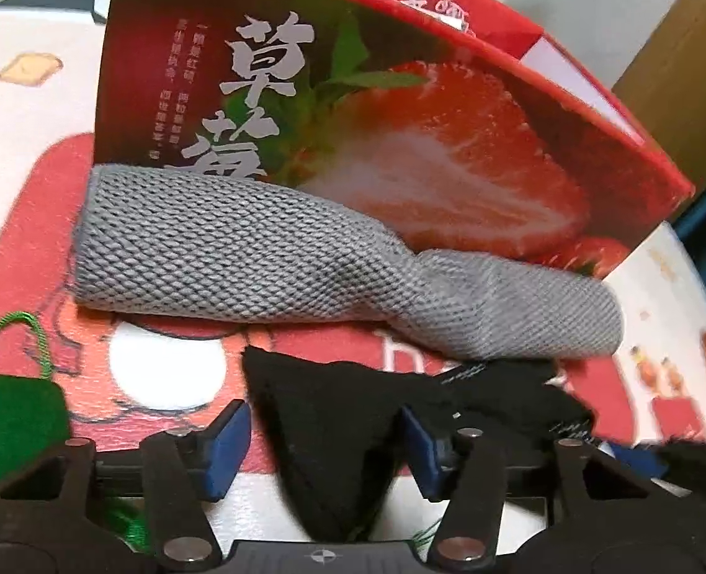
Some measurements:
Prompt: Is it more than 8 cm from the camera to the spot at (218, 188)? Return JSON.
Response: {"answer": true}

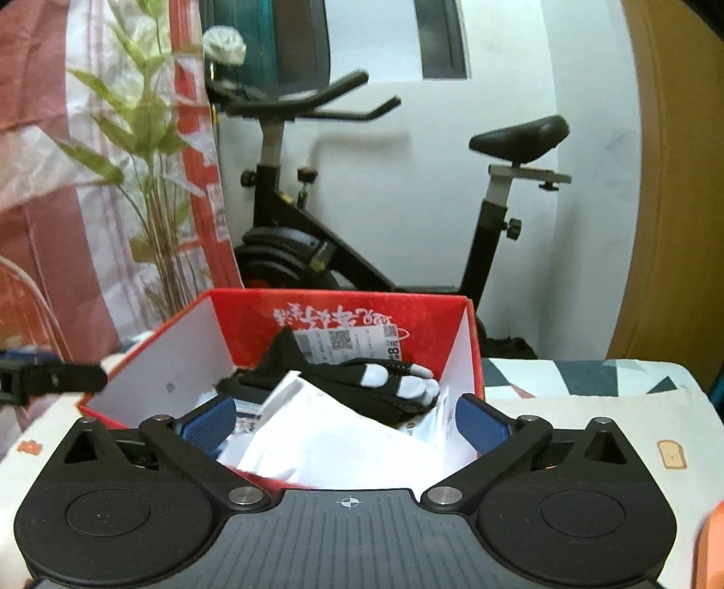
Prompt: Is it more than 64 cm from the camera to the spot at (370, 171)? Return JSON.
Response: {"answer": true}

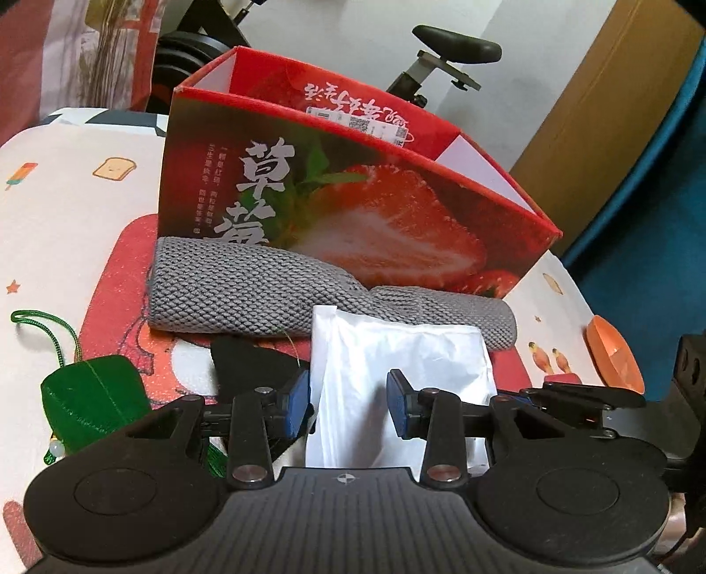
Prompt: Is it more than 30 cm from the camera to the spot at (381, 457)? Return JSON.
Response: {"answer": false}

